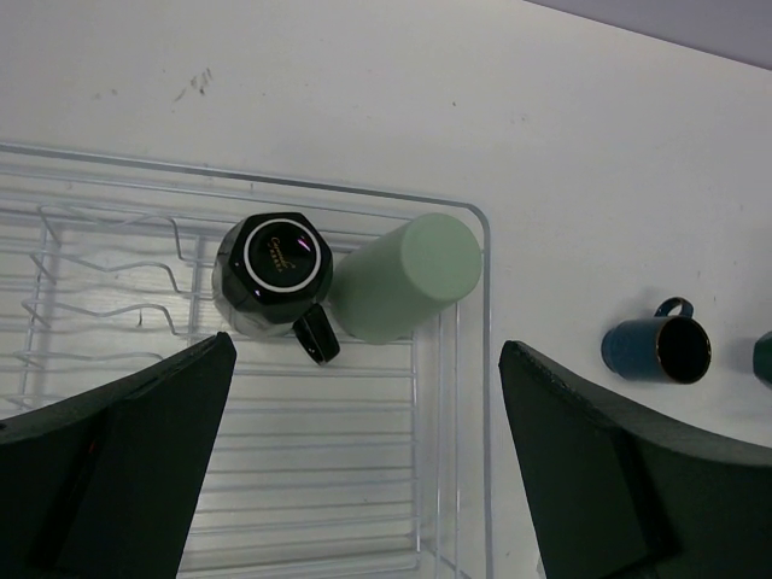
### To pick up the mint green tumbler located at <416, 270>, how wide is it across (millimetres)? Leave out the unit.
65

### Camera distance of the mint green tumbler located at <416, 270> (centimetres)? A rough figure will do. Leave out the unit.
30

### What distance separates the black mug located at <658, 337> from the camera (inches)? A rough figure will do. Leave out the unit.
17

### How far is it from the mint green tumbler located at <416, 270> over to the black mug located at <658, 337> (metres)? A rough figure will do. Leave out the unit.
0.26

